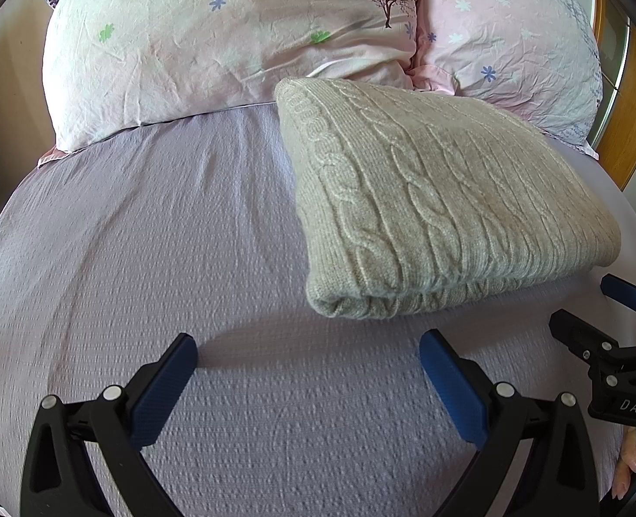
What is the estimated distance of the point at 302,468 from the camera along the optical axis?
7.7 centimetres

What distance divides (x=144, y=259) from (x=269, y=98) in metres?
0.22

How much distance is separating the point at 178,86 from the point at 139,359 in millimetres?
260

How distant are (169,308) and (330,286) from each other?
8.4 centimetres

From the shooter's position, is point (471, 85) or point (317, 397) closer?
point (317, 397)

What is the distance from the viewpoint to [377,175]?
100 mm

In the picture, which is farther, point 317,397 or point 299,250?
point 299,250

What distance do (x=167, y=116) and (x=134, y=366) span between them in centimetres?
26.7

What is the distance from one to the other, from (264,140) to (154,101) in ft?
0.48

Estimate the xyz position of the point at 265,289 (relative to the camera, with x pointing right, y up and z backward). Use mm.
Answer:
(-24, -15, -123)

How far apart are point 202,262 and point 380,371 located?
0.10 m

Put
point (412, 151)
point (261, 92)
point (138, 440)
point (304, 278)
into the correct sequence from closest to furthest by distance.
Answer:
point (138, 440)
point (412, 151)
point (304, 278)
point (261, 92)

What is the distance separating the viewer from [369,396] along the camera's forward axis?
0.10 m

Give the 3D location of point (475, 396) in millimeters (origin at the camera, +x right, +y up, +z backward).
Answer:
(48, -41, -63)

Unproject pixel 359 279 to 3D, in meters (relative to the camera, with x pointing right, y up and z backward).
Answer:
(0.013, -0.007, -0.085)

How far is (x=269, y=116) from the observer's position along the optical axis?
0.24 m

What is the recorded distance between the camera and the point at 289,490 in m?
0.07

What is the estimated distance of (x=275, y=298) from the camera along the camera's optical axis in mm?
120

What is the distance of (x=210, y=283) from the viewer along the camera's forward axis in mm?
125

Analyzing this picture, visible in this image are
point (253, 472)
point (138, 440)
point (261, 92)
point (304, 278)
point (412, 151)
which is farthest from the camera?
point (261, 92)

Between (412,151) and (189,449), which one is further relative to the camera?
(412,151)

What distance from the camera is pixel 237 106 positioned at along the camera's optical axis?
0.26 meters

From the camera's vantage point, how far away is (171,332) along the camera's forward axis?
10.8cm
